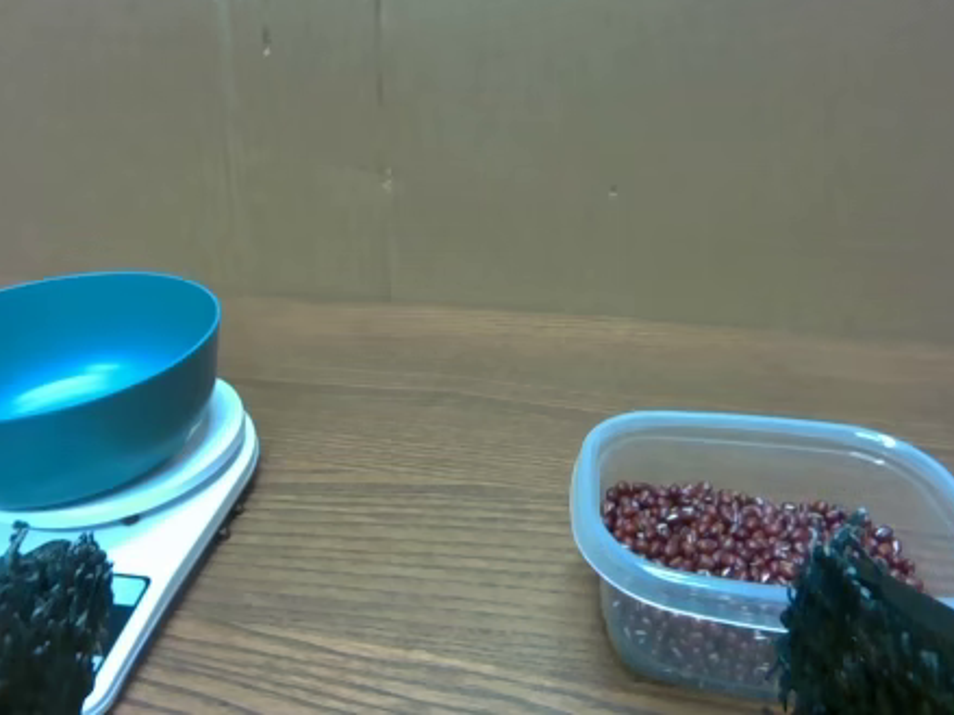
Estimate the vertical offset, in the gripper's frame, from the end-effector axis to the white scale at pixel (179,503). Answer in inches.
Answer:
Down 6.4 in.
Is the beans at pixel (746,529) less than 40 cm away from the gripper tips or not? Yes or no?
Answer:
Yes.
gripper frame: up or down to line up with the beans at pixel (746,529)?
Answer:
Down.
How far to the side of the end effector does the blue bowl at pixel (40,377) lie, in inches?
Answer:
Left 9.8 in.
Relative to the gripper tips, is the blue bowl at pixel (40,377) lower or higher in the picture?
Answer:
Higher.
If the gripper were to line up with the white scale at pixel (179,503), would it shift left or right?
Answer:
Left.
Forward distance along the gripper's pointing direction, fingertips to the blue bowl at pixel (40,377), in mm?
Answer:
~292 mm.
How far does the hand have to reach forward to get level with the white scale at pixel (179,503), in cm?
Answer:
~21.5 cm.
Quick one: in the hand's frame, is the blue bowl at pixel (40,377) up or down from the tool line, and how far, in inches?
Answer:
Down 5.2 in.
